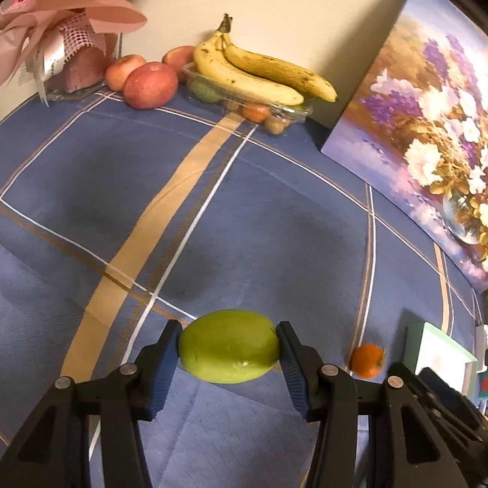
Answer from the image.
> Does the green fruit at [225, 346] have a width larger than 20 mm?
yes
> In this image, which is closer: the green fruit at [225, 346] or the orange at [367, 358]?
I'd say the green fruit.
